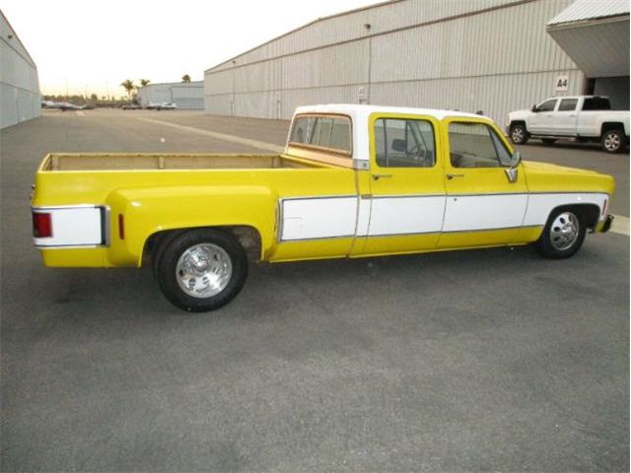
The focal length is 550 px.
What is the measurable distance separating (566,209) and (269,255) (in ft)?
12.2

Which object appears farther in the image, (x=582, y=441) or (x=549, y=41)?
(x=549, y=41)

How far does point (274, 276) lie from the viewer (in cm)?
574

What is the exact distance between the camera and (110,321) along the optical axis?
4.46m

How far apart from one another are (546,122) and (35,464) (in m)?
22.4

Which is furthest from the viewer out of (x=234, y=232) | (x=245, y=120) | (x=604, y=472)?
(x=245, y=120)

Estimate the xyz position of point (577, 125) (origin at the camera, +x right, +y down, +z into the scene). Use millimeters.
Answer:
(9814, -4159, 20562)

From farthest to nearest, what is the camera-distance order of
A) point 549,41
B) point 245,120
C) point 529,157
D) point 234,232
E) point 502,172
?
point 245,120
point 549,41
point 529,157
point 502,172
point 234,232

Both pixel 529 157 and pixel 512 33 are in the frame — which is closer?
pixel 529 157

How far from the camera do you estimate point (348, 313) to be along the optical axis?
15.6ft

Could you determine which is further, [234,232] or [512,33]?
[512,33]

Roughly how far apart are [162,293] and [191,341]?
3.39ft

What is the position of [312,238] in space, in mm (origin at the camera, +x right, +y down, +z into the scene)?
(-31, 22, 4961)

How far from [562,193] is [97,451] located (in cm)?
547

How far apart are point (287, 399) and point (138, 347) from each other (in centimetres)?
131

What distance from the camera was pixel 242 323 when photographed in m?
4.48

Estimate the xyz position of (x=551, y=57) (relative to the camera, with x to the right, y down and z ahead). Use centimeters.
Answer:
(1042, -790, 2420)

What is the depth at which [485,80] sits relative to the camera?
91.1 feet

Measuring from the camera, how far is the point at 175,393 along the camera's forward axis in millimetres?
3395

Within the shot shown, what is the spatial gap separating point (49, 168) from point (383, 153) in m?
3.29

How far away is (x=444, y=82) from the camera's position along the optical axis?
101 feet

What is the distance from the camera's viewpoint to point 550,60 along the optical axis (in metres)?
24.2

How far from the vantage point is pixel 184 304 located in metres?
4.57
